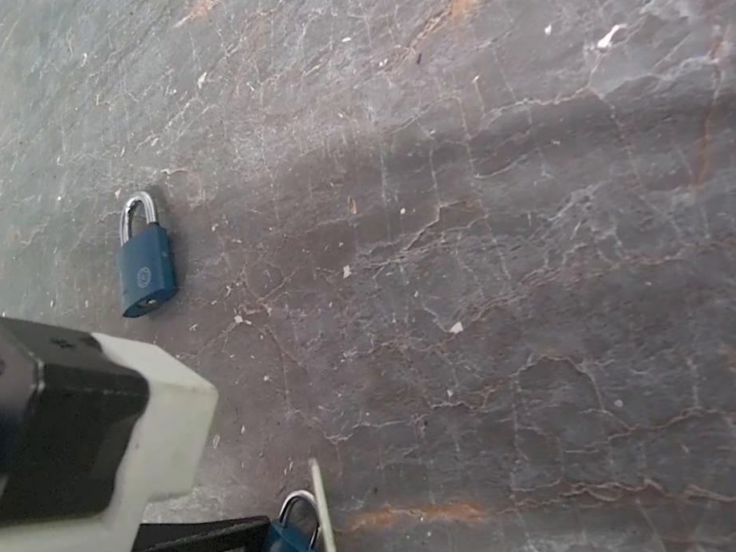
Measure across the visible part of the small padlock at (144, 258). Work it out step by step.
Real size ≈ 6.8 cm
Opposite edges: (136, 194), (151, 311)
Size in the image = √((151 - 136)² + (311 - 194)²) = 118 px
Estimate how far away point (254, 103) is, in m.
0.260
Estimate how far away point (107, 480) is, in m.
0.112
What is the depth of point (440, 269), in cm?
19.1
